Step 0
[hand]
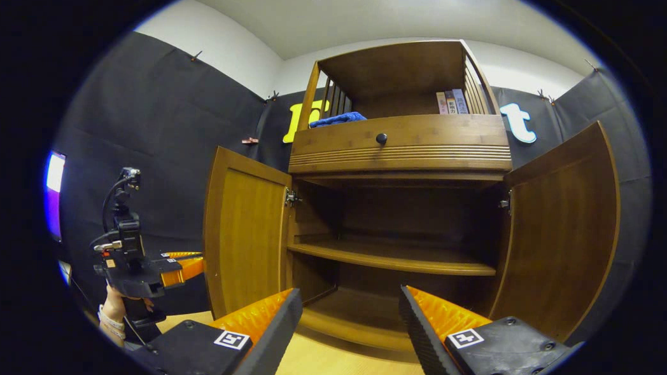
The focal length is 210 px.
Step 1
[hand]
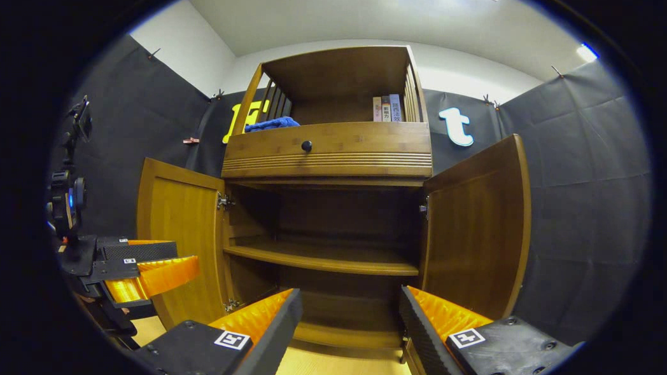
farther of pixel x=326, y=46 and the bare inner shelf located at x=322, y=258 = pixel x=326, y=46
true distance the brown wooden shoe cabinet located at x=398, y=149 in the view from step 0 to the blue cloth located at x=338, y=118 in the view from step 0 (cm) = 25.1
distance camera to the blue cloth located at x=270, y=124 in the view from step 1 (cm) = 59.9
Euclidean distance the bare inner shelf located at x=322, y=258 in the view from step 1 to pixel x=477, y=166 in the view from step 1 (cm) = 45.8
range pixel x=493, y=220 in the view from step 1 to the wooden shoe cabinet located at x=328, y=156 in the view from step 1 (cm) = 38.3
